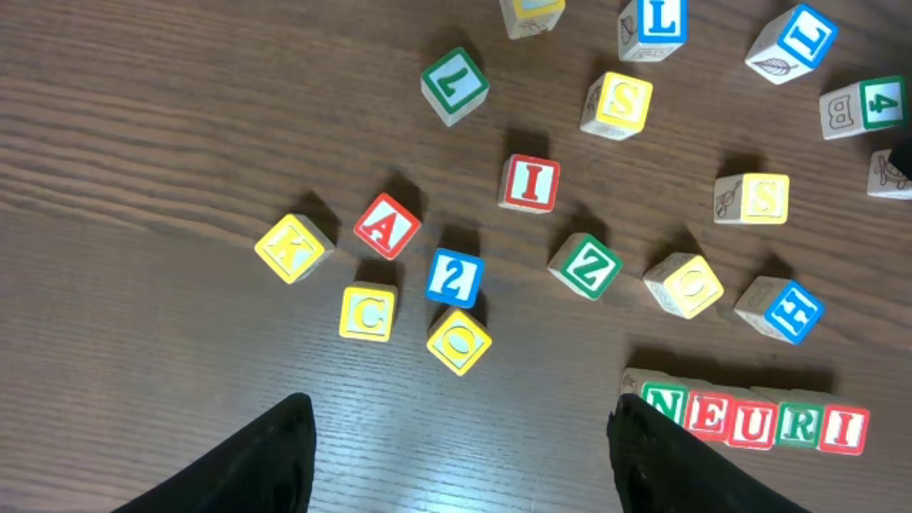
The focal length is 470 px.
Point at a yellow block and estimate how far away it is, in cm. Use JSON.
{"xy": [460, 339], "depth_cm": 27.6}
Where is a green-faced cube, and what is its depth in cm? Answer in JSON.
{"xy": [453, 83], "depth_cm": 26.8}
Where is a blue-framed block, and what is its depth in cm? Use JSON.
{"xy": [445, 297], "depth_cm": 27.4}
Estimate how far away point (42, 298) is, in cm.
29.0
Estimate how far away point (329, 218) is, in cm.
29.7
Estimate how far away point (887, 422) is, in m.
0.33
